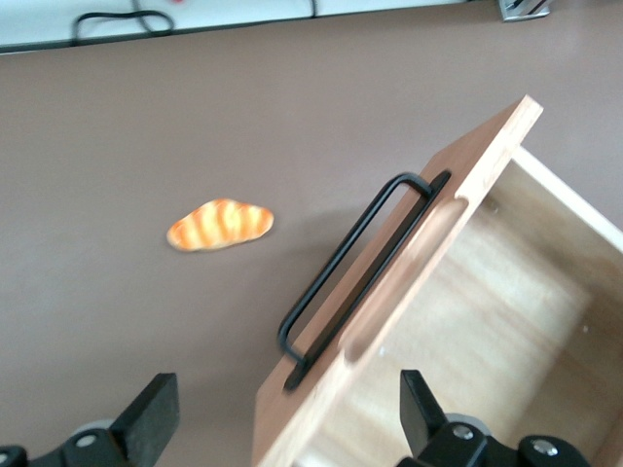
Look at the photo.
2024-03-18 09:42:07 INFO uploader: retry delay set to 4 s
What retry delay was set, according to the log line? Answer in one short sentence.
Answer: The retry delay was set to 4 s.
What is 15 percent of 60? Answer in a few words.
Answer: It is 9.
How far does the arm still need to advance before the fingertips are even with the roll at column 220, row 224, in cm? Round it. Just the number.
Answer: 33
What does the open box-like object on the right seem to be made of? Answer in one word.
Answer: Wood
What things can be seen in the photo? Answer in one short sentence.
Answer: There is a bread roll, a wooden drawer with a black handle, a dark cable and the black gripper fingers on a plain surface.
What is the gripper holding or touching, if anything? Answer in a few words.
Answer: Nothing, it looks empty.
